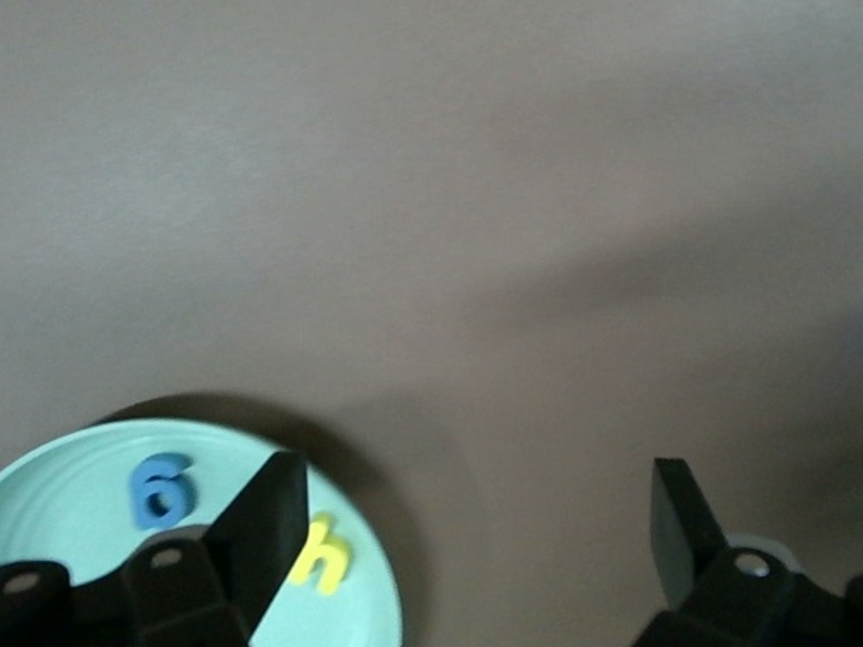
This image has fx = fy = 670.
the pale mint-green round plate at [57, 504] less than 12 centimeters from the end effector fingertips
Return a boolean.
False
